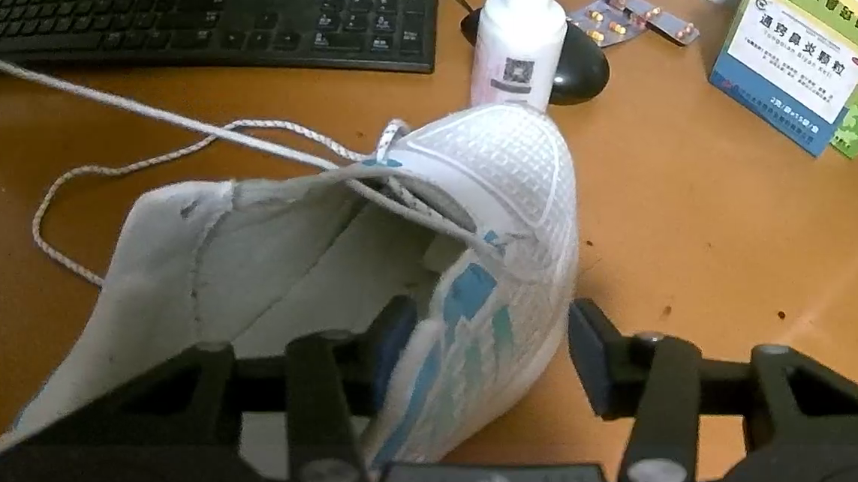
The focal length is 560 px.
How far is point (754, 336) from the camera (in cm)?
25.3
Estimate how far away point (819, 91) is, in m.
0.328
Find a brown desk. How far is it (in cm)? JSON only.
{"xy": [705, 218], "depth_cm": 30.3}
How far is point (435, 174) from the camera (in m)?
0.207
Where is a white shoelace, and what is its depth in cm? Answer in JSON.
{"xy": [120, 106], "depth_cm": 30.1}
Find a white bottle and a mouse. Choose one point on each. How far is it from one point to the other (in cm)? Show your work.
White bottle: at (522, 46), depth ≈ 27.2 cm
Mouse: at (582, 76), depth ≈ 34.0 cm
Difference across the image ≈ 4.1 cm
Depth difference = 34.0 - 27.2 = 6.8 cm
Total distance = sqrt(difference across the image^2 + depth difference^2) = sqrt(4.1^2 + 6.8^2) = 7.9 cm
